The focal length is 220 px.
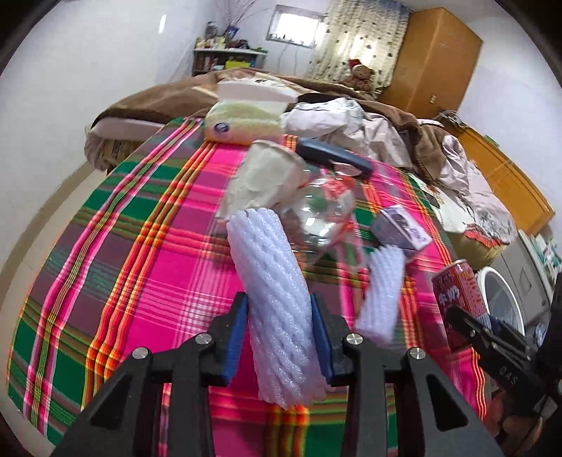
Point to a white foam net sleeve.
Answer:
(270, 299)

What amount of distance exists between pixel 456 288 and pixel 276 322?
176 mm

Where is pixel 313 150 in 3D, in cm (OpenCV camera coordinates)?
(6.1, -15.8, 34.2)

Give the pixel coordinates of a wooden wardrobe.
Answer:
(432, 59)

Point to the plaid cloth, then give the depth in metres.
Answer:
[140,246], 0.179 metres

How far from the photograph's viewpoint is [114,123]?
40.4cm

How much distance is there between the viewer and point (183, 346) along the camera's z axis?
2.80 inches

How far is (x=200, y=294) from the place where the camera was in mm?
167

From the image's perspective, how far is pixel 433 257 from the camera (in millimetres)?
270

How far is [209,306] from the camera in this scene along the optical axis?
16.3 cm

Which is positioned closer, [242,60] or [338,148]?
[338,148]

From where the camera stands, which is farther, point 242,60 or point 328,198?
point 242,60

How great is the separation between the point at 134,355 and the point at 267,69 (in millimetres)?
2766

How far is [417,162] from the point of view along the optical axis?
772 millimetres

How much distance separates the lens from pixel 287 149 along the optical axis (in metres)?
0.177

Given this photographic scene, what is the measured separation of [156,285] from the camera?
0.161 metres

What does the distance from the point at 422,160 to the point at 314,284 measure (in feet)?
3.056

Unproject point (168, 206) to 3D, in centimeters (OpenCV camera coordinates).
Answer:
(-12.2, -4.1, 21.9)

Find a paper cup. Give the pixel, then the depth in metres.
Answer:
[270,175], 0.177 metres

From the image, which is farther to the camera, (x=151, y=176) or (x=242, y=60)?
(x=242, y=60)

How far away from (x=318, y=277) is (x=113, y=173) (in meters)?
0.306
